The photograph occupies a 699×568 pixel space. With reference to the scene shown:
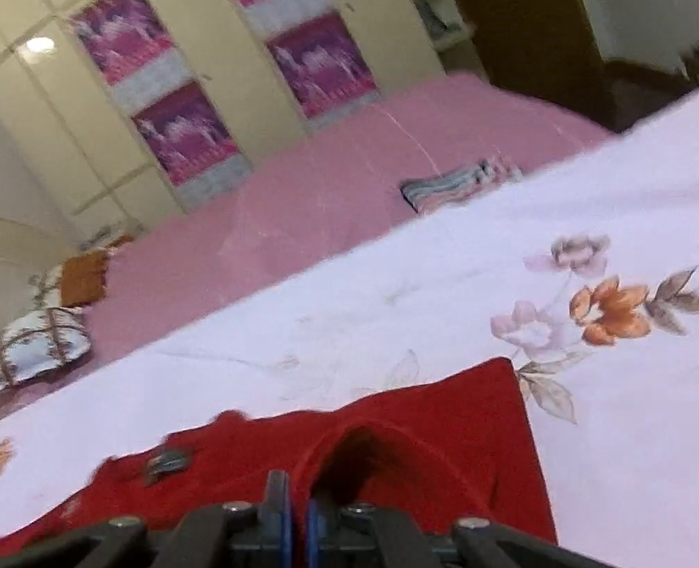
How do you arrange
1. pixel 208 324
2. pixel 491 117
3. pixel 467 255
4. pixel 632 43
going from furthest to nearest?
pixel 632 43, pixel 491 117, pixel 208 324, pixel 467 255

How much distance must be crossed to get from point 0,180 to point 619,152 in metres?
2.547

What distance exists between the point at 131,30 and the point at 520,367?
8.292ft

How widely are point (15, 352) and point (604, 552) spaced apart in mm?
1571

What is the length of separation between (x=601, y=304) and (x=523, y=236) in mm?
104

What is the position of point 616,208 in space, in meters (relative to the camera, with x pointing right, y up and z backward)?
(0.202, 0.063, -0.355)

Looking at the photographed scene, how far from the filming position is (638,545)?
170 mm

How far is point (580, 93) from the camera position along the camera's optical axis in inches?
107.73

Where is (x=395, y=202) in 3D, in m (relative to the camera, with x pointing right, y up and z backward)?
(0.098, 0.175, -1.106)

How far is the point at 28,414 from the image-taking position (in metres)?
0.517

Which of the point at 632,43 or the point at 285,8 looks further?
the point at 632,43

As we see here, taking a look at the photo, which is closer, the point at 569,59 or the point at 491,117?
the point at 491,117

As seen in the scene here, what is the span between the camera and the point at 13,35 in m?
2.009

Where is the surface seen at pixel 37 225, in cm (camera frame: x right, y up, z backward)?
(-151.4, 33.7, -221.8)

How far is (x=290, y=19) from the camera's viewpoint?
224.7cm

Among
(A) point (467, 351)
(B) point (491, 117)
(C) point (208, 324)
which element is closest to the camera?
(A) point (467, 351)

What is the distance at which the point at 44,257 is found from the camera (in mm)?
2113

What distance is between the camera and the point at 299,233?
119.7 cm

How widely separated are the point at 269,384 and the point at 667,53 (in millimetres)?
3126

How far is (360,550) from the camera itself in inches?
3.58

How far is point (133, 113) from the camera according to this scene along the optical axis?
92.23 inches

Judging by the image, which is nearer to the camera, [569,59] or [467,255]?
[467,255]

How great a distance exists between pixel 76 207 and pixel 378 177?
6.450ft
